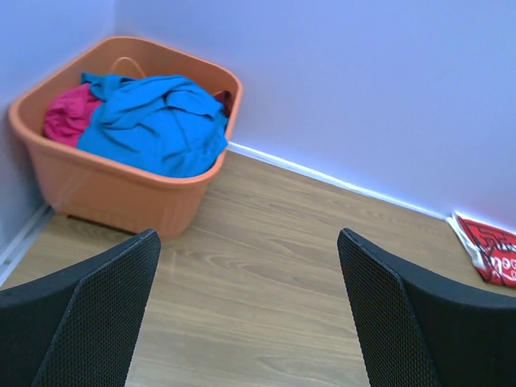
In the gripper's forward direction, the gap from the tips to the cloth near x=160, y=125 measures 33 centimetres.
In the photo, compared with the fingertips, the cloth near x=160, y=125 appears higher.
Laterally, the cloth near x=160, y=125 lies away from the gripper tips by 15 centimetres left.
